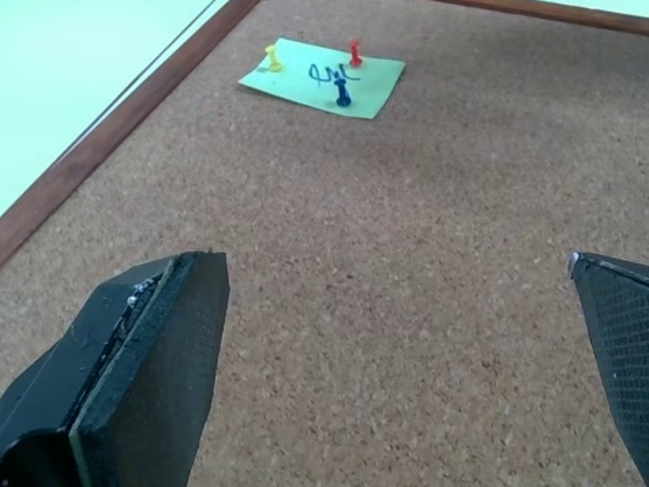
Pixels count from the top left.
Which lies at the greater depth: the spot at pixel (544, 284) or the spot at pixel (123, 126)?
the spot at pixel (123, 126)

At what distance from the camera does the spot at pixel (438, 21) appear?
approx. 328mm

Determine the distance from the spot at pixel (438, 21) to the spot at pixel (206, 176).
approx. 183mm

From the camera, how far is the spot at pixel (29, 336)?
approx. 197mm

